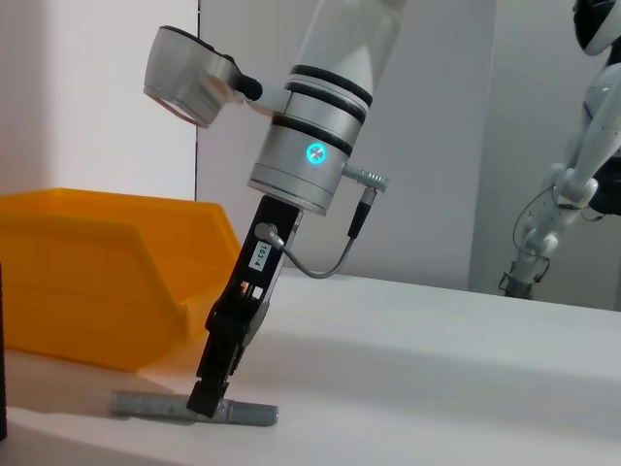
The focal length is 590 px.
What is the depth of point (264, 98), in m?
0.350
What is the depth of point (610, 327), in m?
0.630
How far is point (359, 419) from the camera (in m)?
0.405
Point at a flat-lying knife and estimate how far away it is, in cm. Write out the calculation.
Location: (248, 414)
Opposite edges: (110, 403), (277, 415)
Apparent span = √((277 - 110)² + (415 - 403)²) = 167 px
Real span ≈ 11.3 cm
Distance from the camera = focal length × real span / apparent span = 590 × 11.3 / 167 = 39.9 cm
